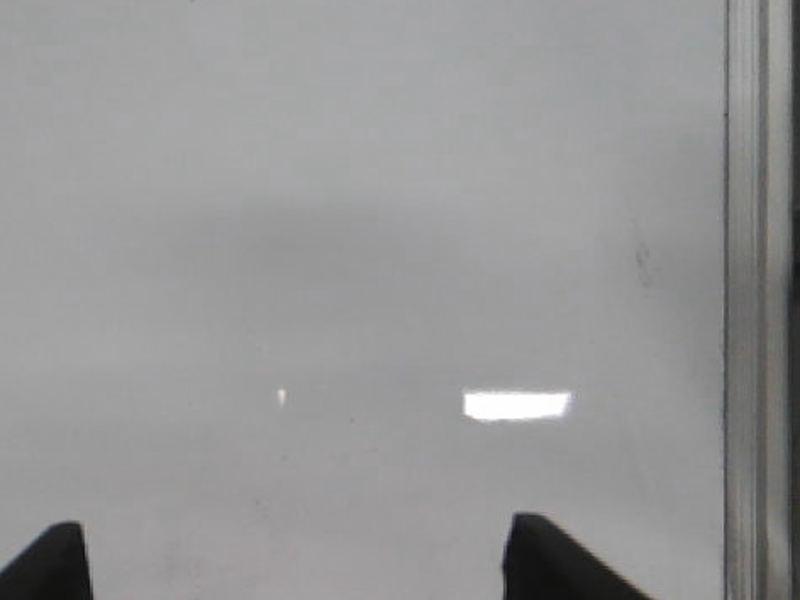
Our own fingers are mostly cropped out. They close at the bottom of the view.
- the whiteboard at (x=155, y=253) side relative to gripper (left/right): Left
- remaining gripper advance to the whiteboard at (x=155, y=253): 18.6 cm
